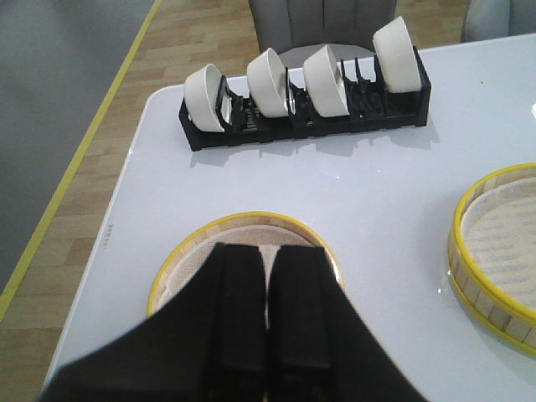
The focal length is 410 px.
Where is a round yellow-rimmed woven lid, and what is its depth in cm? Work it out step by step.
Location: (492, 239)
Edge pixels: (491, 173), (491, 330)
Span in the image = 330 − 173 = 157 px
Actual span ≈ 18.2 cm
Distance from the camera = focal length × actual span / span in the image = 410 × 18.2 / 157 = 47.5 cm
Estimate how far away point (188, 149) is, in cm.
73.4
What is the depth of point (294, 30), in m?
1.36
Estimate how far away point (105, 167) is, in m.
2.02
